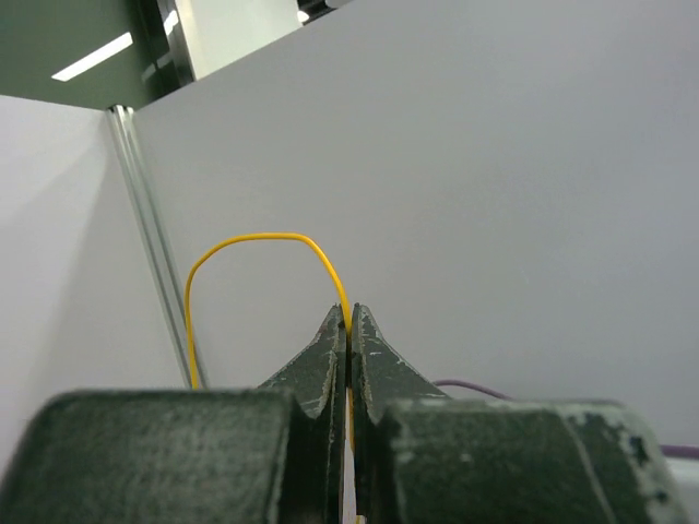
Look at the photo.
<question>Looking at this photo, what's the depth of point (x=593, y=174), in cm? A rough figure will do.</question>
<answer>Approximately 48 cm.</answer>
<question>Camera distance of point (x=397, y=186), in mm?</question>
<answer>Approximately 569 mm.</answer>
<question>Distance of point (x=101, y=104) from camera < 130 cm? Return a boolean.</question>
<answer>False</answer>
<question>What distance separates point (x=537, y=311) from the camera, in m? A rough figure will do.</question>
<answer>Approximately 0.53 m.</answer>
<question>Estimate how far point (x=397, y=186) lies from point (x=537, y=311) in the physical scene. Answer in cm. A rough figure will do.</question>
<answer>Approximately 24 cm.</answer>
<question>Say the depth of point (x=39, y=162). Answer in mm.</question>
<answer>Approximately 596 mm.</answer>
